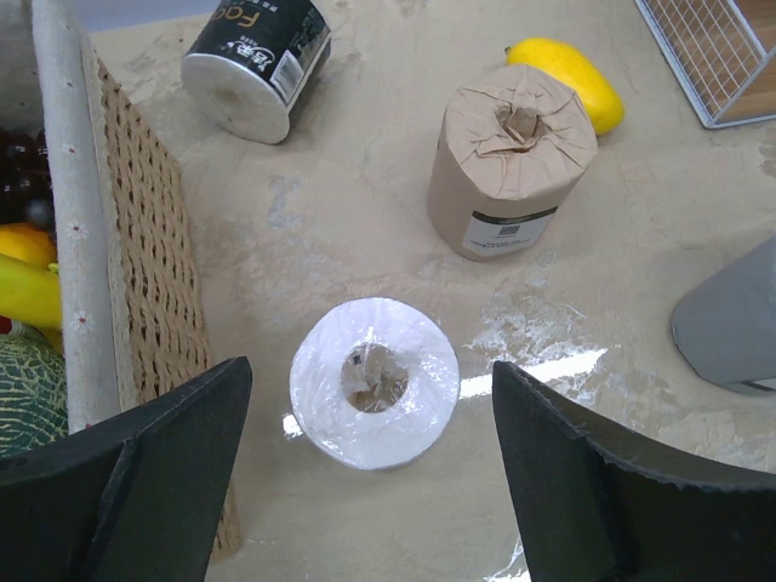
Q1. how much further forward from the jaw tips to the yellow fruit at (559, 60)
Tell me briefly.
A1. 352 mm ahead.

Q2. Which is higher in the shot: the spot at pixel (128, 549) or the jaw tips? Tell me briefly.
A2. In the shot, the jaw tips appear higher than the spot at pixel (128, 549).

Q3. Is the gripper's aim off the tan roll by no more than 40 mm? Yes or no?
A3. no

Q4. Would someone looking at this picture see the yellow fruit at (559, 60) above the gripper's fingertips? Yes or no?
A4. Yes.

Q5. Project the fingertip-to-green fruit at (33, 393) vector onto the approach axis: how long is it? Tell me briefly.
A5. About 20 mm, forward only.

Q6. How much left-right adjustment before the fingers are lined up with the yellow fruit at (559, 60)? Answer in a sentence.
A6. I'd say 157 mm to the right.

